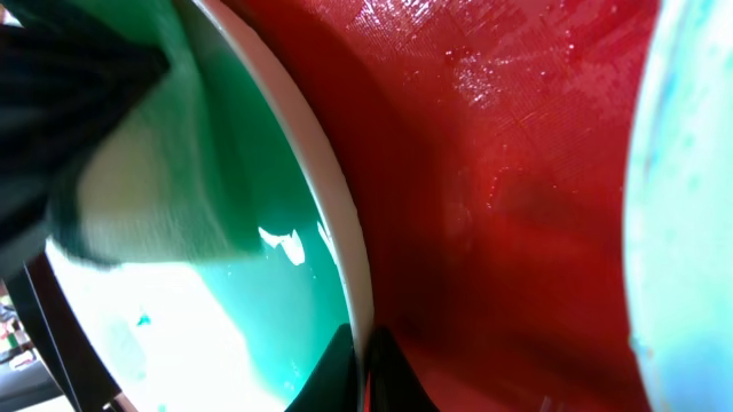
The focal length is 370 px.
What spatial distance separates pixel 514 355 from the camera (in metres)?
0.079

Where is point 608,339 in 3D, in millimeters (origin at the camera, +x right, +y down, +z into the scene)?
(44, 24, 66)

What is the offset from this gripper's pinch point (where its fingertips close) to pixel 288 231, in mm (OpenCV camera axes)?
(-21, -27, 9)

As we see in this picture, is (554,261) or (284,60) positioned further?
(284,60)

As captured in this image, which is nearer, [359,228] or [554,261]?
[554,261]

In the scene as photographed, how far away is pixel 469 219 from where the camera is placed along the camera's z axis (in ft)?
0.250

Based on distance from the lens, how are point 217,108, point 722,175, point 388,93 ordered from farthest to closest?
point 217,108 > point 388,93 > point 722,175

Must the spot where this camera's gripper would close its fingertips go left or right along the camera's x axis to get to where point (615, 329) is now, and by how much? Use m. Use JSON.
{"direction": "right", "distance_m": 0.045}

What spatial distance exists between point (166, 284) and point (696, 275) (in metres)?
0.177

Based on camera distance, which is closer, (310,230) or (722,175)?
(722,175)

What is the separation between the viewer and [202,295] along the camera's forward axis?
14.9 centimetres

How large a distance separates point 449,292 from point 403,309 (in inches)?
0.60

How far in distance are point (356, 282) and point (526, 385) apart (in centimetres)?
4.3

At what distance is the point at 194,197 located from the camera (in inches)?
4.26

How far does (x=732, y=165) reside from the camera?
5.0cm

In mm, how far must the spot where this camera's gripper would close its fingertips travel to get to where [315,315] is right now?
20

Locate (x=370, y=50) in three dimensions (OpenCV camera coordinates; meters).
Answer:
(0.002, -0.033, 0.079)

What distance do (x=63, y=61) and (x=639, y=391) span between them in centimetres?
13.2

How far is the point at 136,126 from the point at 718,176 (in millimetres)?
120

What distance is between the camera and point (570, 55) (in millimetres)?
58

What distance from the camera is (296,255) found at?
10.6cm

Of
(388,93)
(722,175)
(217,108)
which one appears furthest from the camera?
(217,108)

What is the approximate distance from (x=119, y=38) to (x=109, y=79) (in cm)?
1.2

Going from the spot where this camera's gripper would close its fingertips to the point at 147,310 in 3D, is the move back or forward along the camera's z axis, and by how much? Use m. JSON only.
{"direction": "forward", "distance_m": 0.086}

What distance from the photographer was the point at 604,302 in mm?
65

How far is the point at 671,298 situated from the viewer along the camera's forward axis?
59 mm

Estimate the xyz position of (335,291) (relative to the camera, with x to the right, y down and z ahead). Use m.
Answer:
(-0.008, 0.024, 0.101)
